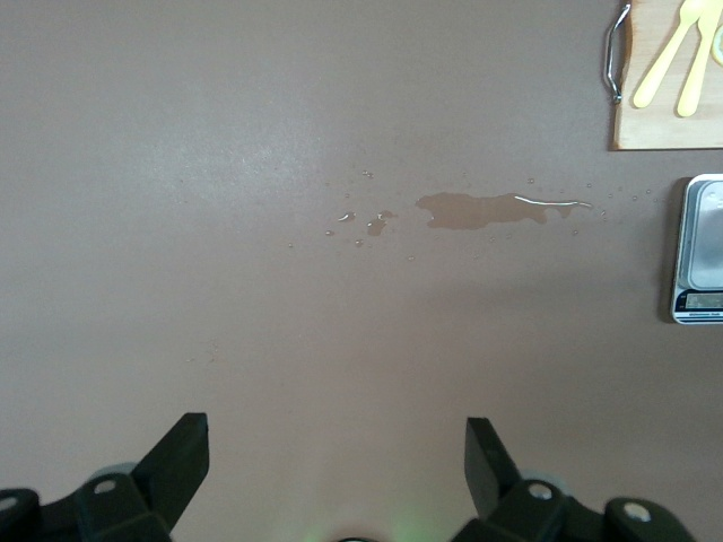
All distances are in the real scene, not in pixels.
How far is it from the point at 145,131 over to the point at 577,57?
57.7 cm.
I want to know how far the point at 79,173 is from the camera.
60.2 cm.
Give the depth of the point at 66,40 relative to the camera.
56.7 cm.
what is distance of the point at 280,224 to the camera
61.0 cm.
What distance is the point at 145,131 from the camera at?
58.8 cm.
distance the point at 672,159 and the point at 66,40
81.4 cm.
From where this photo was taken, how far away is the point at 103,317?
64.4 cm.
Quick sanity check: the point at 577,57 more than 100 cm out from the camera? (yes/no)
No.
